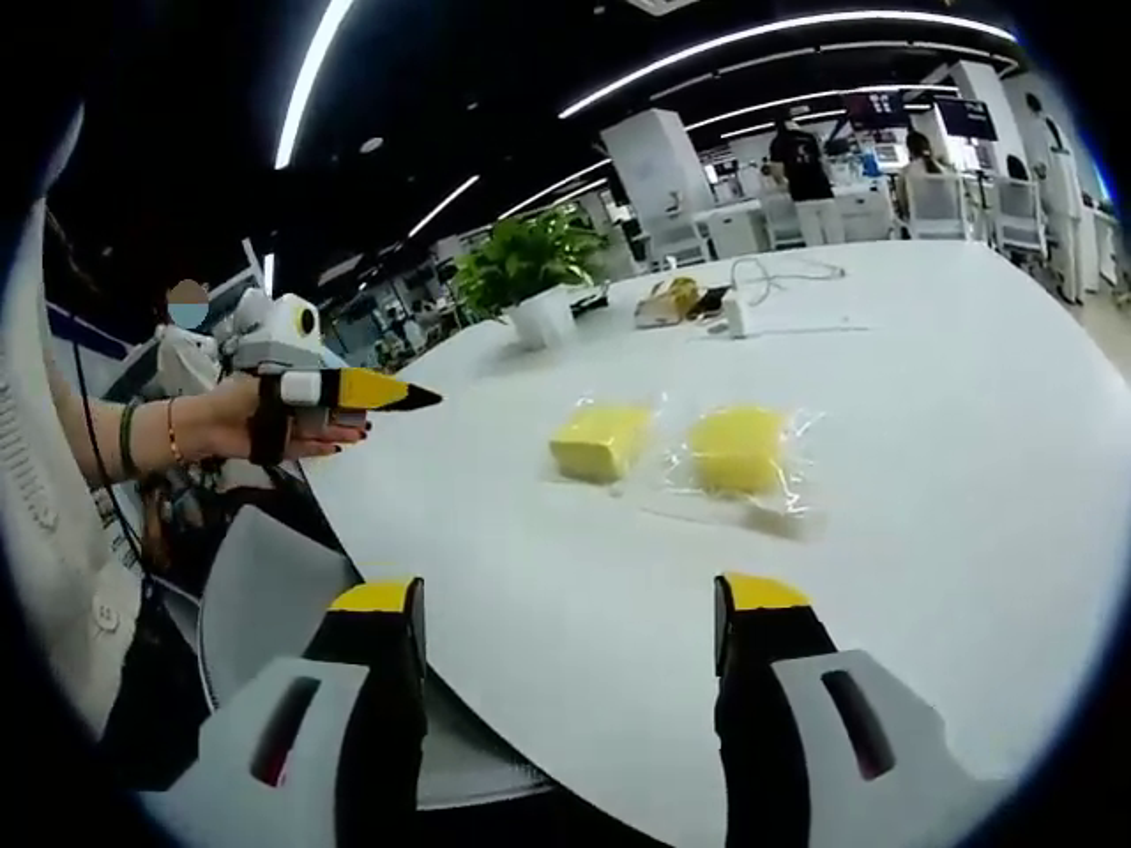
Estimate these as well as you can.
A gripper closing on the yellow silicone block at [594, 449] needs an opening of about 9.4 centimetres.
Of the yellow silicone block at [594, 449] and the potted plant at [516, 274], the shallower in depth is the yellow silicone block.
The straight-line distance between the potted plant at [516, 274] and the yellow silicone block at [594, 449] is 51.0 centimetres.
